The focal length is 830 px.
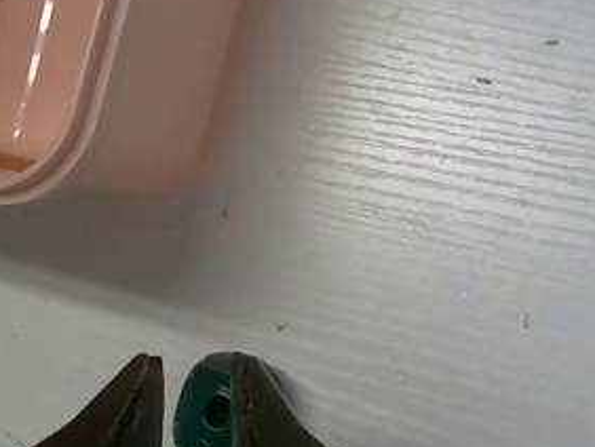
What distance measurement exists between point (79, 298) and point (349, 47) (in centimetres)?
12.3

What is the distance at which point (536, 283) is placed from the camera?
0.251 meters

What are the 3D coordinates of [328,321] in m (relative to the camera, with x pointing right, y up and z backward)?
(0.009, -0.031, -0.263)

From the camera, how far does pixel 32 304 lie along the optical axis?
0.934 ft

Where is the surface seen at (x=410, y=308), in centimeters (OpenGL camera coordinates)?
(3.4, -2.7, -25.8)

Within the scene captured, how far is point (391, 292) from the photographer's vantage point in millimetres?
260

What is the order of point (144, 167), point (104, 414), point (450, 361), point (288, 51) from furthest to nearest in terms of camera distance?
point (288, 51), point (450, 361), point (144, 167), point (104, 414)

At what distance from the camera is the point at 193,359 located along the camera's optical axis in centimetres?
27.1

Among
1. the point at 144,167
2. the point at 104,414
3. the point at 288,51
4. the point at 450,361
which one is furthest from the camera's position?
the point at 288,51

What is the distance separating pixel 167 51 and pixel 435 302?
0.368ft

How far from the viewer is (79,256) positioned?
0.283m

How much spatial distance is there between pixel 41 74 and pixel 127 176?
9.6 cm

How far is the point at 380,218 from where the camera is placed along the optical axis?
0.263 metres

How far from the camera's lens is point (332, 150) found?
0.268 meters

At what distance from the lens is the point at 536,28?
10.21 inches

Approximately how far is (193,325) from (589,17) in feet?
0.506

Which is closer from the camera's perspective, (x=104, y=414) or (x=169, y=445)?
(x=104, y=414)

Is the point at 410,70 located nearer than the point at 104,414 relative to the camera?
No

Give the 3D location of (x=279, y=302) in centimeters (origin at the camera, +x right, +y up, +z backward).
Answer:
(-0.6, -2.6, -26.7)

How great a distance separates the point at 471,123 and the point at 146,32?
0.115m

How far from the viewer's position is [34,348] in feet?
0.928

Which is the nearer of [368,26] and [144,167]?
[144,167]

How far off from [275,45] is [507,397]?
13.3 centimetres
